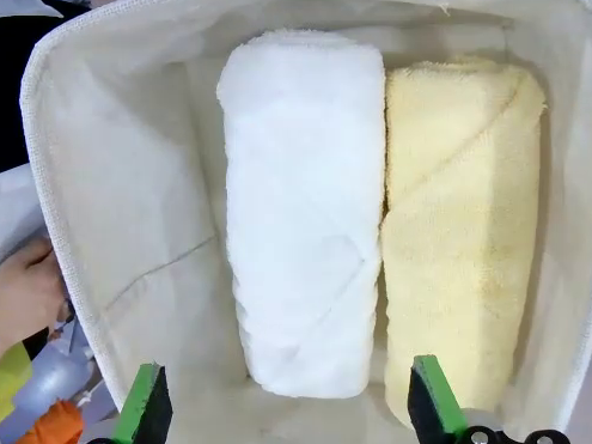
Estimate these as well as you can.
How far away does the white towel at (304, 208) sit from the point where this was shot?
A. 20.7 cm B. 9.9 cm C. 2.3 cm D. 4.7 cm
A
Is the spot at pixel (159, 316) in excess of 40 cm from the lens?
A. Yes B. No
B
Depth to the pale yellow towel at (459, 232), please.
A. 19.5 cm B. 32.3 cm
A
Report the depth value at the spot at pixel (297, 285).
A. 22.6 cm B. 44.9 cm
A
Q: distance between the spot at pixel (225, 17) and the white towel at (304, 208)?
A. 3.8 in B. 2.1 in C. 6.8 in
A
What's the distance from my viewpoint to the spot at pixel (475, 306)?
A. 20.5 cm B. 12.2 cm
A
